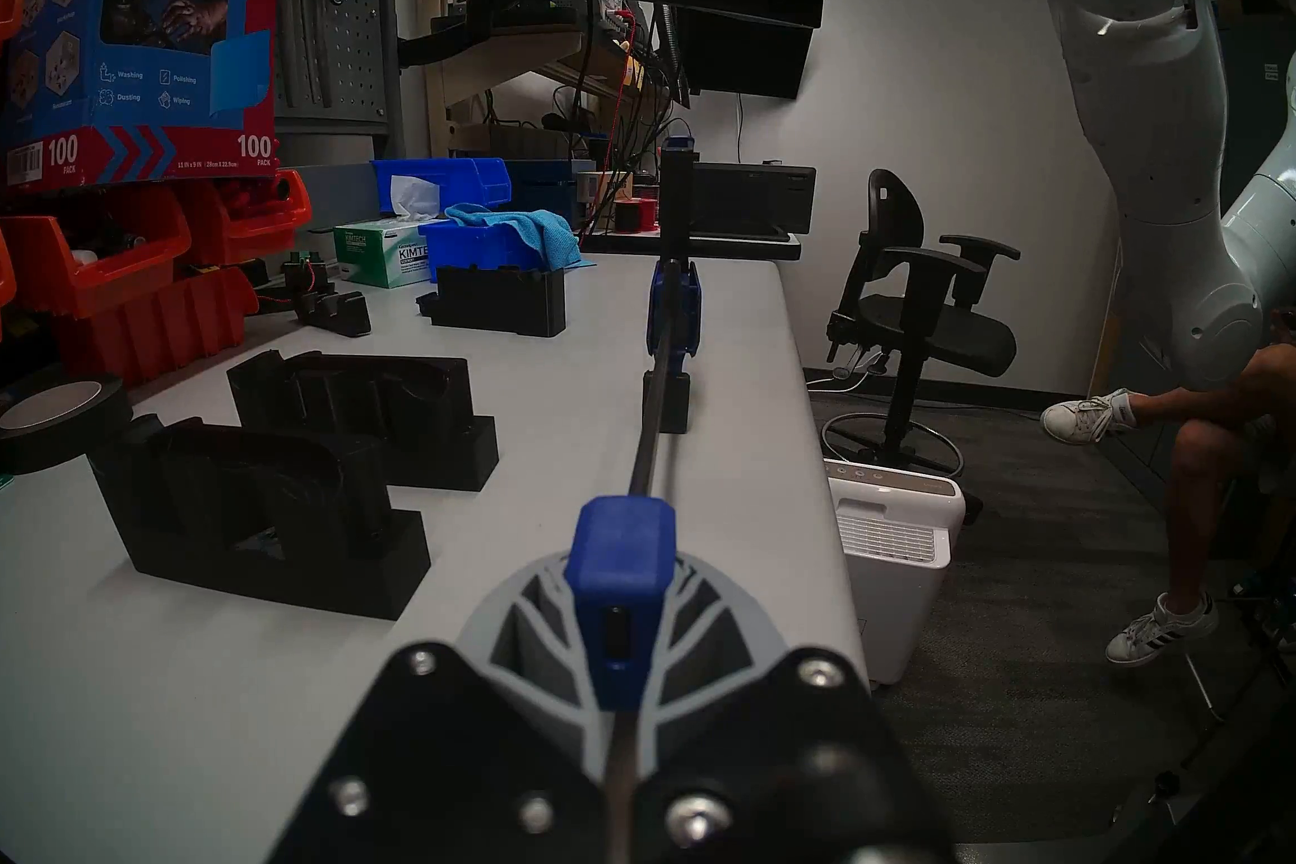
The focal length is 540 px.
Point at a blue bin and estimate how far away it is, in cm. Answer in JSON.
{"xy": [458, 247], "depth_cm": 67.5}
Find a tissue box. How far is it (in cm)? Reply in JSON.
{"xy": [382, 254], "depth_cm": 67.1}
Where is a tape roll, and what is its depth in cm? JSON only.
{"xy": [89, 405], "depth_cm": 29.3}
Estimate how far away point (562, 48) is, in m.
1.008
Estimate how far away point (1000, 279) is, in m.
2.301
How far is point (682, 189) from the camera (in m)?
0.289
